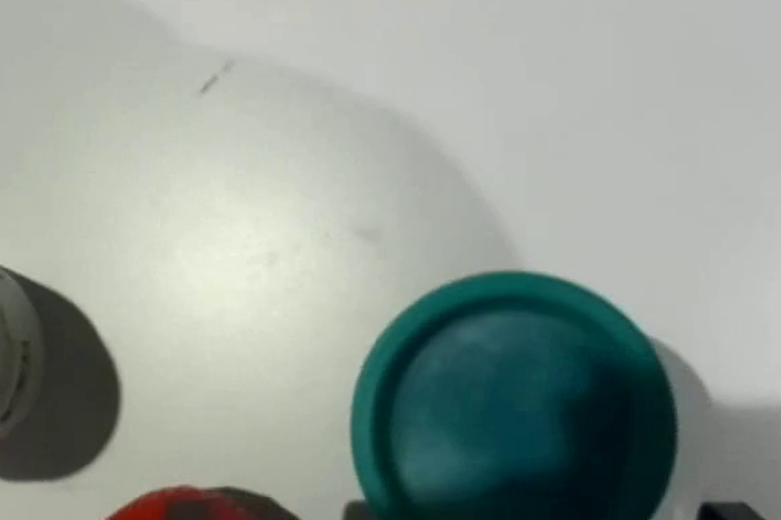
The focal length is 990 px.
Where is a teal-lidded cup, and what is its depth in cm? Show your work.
Pixel: (512, 429)
Endpoints: (352, 430), (677, 430)
Size in the image = 677 - 352 = 325 px
Actual size: about 5.1 cm
Depth = focal length * actual size / size in the image = 990 * 5.1 / 325 = 15.5 cm
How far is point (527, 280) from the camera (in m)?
0.154
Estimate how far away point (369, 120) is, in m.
0.216
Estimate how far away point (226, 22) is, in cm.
22.3
